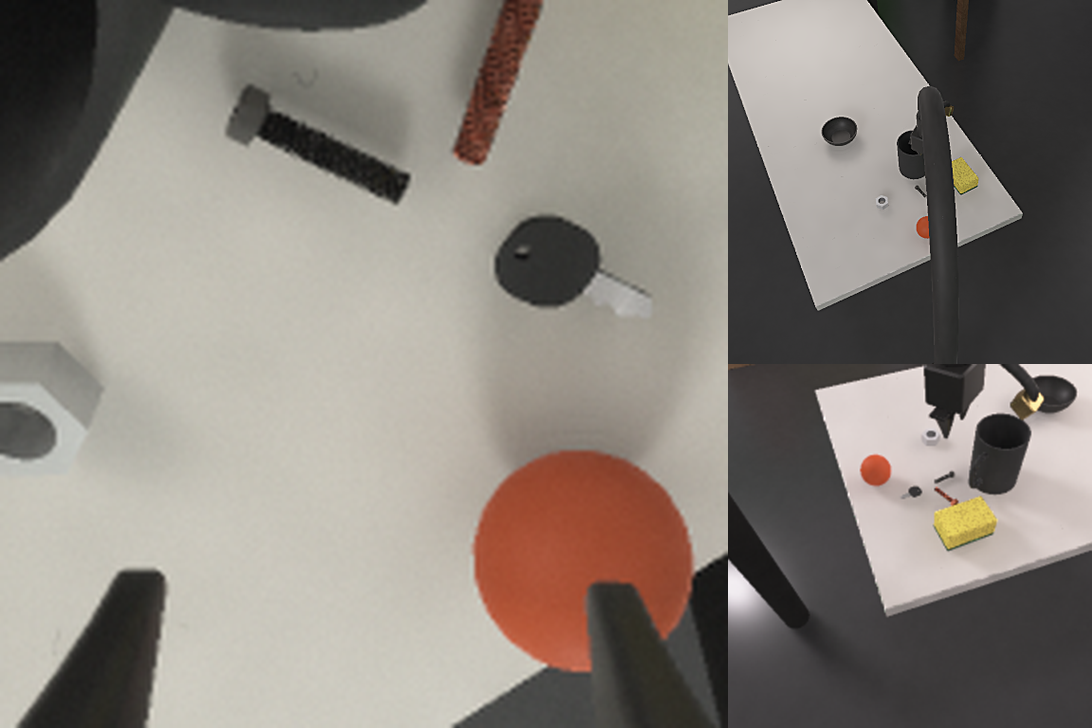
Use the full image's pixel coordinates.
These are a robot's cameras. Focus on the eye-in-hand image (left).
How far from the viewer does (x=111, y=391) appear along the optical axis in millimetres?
282

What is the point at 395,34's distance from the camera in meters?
0.21

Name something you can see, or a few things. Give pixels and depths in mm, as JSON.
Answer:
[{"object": "bolt", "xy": [315, 146], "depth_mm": 223}, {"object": "ball", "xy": [576, 545], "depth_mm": 247}, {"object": "nut", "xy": [13, 428], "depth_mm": 282}, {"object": "key", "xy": [560, 267], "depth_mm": 247}]

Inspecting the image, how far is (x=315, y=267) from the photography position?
0.25 meters

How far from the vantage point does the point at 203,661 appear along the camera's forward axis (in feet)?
1.17
